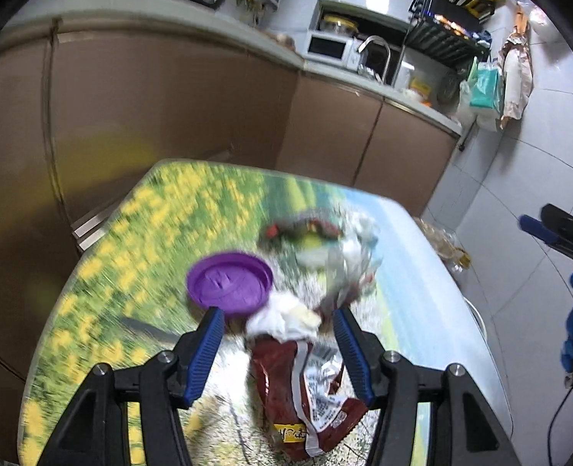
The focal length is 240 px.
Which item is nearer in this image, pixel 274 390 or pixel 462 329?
pixel 274 390

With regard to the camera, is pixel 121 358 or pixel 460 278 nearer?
pixel 121 358

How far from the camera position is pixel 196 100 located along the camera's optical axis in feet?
1.509

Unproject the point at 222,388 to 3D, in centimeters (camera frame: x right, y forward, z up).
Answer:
(-5.2, 15.7, -12.5)

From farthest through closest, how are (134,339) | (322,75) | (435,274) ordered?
(322,75) > (435,274) > (134,339)

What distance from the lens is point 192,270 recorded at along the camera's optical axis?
228 mm

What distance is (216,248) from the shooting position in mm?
287

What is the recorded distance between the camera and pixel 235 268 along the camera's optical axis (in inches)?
10.10

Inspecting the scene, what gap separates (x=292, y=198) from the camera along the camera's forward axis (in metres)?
0.436

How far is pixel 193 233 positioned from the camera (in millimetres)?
297

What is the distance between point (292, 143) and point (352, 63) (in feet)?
2.681

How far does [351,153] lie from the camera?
1.198 m

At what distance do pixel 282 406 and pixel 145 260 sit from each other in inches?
8.53

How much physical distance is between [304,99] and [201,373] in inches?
51.24

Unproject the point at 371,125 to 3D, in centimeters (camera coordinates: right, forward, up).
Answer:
(44.3, 108.3, 56.3)

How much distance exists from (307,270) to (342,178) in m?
1.096

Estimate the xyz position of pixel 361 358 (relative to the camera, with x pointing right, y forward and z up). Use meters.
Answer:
(0.028, 0.075, -0.046)

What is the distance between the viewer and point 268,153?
1.146m

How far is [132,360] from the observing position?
0.149 m

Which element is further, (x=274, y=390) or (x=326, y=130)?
(x=326, y=130)

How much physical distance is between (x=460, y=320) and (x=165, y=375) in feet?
1.319

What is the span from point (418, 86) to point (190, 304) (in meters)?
1.797

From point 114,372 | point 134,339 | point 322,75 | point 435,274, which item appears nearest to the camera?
point 114,372
